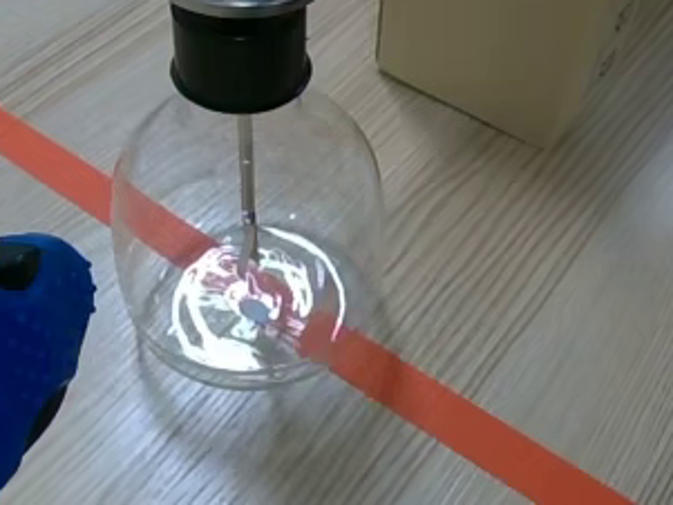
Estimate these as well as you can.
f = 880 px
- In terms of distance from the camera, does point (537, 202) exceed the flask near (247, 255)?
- yes
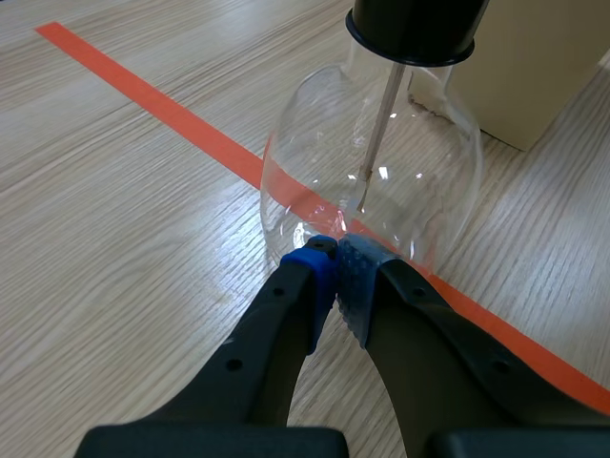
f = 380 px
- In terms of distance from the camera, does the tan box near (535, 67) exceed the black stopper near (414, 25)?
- yes
